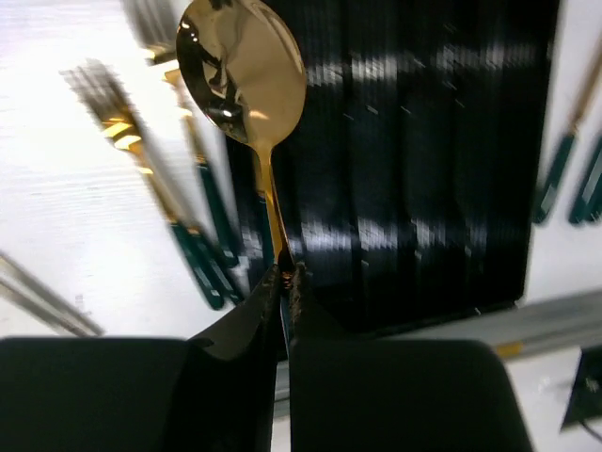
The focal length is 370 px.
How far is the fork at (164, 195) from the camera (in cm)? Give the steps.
True size ~ 18.8 cm
Edges: (83, 67), (232, 301)
Size in the image = sqrt((232 - 83)**2 + (301 - 67)**2) = 277 px
Distance = focal length * true size / size in the image = 370 * 18.8 / 277 = 25.1 cm
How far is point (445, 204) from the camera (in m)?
0.302
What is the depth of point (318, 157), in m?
0.268
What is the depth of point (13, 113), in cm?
22.7
